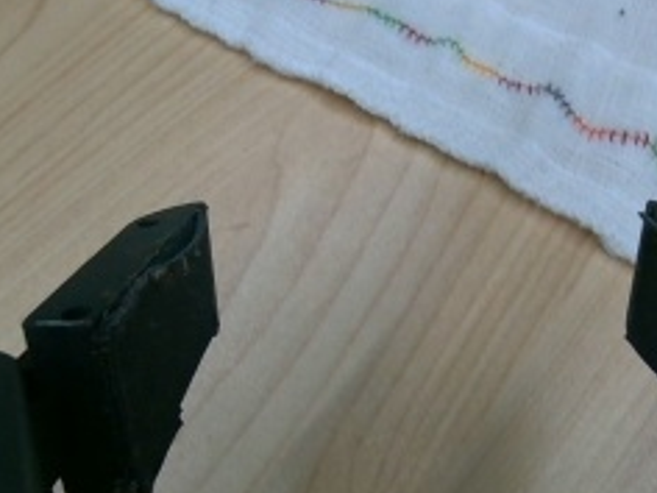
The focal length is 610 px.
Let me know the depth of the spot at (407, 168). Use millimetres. The camera is 158 millimetres from the spot at (407, 168).
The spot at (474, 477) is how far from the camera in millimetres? It's about 121 millimetres away.
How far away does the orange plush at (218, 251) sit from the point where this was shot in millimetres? The camera can't see the orange plush from here.
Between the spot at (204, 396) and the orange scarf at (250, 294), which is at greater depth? I can't answer that: there isn't an orange scarf in the photo.
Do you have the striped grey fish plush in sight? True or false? False.
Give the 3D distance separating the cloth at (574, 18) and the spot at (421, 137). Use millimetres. roughly 66 millimetres
